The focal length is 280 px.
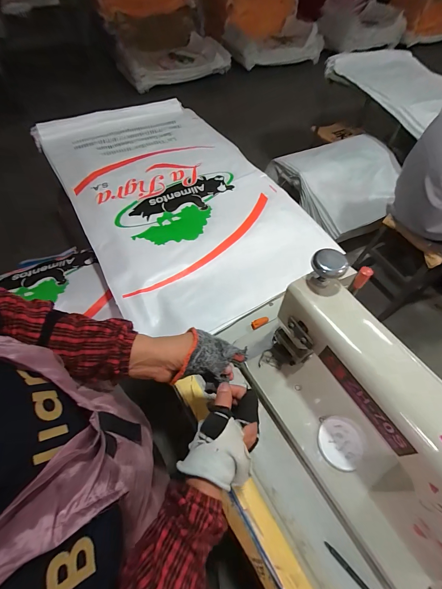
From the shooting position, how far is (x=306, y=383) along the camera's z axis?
1.979 feet

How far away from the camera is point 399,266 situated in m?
1.62

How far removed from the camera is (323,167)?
4.754 ft

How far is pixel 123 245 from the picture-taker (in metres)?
0.83

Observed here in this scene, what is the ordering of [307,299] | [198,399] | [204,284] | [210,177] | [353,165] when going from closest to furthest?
1. [307,299]
2. [198,399]
3. [204,284]
4. [210,177]
5. [353,165]

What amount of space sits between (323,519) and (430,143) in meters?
1.26

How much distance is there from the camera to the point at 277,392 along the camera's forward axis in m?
0.60

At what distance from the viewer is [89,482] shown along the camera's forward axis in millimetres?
251

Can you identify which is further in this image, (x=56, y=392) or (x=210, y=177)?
(x=210, y=177)

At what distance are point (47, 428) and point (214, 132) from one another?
1.28 metres

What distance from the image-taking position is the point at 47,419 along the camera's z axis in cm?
25.7

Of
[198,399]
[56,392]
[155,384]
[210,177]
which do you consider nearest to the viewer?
[56,392]

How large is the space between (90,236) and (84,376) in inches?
24.12

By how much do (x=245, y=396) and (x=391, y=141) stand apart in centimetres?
206.8

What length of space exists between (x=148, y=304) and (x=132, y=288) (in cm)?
6.4

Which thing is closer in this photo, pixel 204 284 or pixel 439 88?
pixel 204 284

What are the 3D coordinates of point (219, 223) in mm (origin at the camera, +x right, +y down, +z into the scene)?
(-3, -220, 877)

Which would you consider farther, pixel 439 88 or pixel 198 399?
pixel 439 88

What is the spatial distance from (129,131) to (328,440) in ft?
4.26

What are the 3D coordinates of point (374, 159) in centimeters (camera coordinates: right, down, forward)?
(79.2, -69.5, 145.7)

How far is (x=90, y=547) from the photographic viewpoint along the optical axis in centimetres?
22.6

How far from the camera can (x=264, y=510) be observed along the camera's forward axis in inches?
20.93

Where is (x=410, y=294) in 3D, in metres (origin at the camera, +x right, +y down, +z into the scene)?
(1.085, -0.001, 1.615)
